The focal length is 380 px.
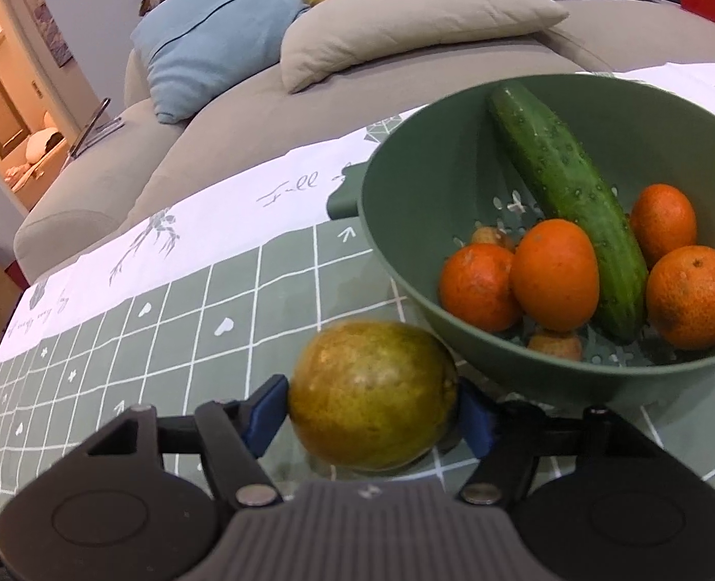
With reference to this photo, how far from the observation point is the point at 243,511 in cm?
5.2

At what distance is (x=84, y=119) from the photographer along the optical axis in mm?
2035

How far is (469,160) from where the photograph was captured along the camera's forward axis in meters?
0.216

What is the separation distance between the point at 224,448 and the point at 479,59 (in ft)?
1.794

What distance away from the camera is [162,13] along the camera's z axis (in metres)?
0.738

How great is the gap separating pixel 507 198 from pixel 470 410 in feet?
0.560

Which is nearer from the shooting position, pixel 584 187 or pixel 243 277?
pixel 584 187

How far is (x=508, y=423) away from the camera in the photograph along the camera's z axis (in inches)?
3.36

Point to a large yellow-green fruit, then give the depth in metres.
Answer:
[371, 394], 0.115 metres

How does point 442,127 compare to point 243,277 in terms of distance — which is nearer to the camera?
point 442,127

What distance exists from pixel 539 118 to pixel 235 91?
72.7 centimetres

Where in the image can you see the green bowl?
(406,204)

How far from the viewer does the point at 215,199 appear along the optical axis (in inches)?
15.70

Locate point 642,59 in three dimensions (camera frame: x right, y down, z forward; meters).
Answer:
(0.400, -0.331, 0.354)

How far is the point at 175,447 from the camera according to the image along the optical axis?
8.1cm

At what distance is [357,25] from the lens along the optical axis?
47.2 centimetres

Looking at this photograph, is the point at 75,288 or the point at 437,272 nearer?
the point at 437,272

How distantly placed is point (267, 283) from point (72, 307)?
0.309 meters

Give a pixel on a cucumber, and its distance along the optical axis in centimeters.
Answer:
[565,189], 15.5 centimeters

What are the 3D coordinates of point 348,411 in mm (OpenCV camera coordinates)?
(-3, 37, 114)
